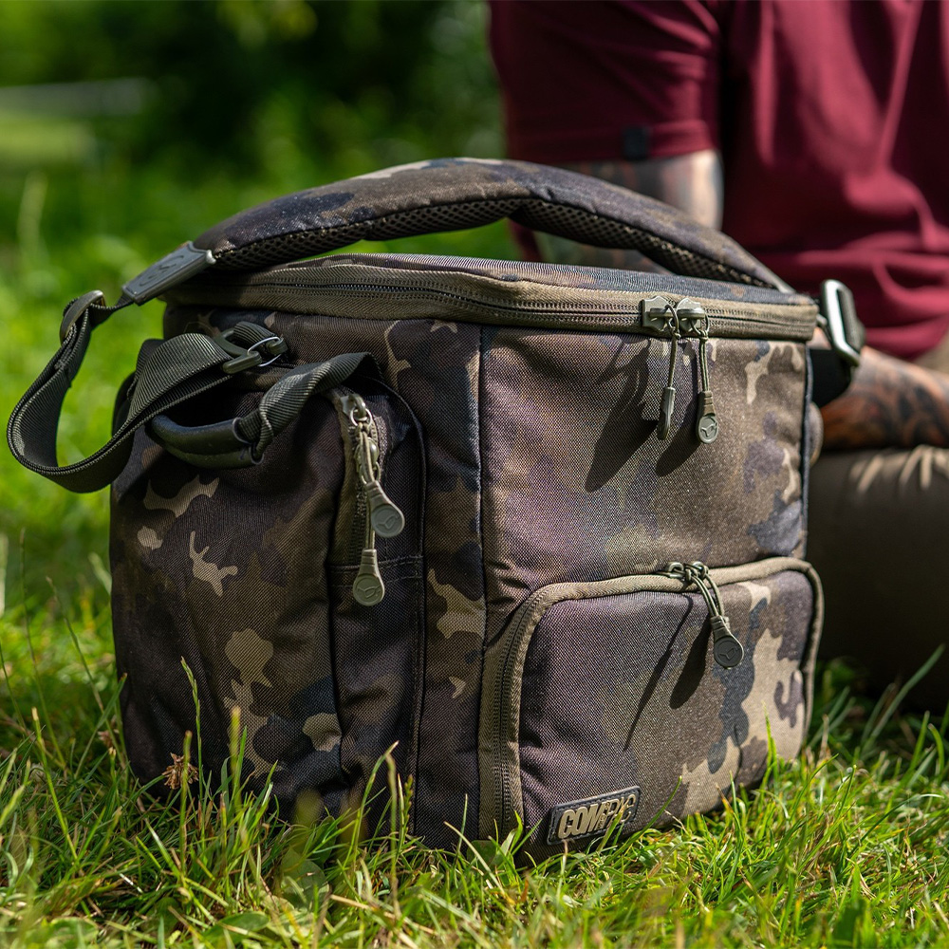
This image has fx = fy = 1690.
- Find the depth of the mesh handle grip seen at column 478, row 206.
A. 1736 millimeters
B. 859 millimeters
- B
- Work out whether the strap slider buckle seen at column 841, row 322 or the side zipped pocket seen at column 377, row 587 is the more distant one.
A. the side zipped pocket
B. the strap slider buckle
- B
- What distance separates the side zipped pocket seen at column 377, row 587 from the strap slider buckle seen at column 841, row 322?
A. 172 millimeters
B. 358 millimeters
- B
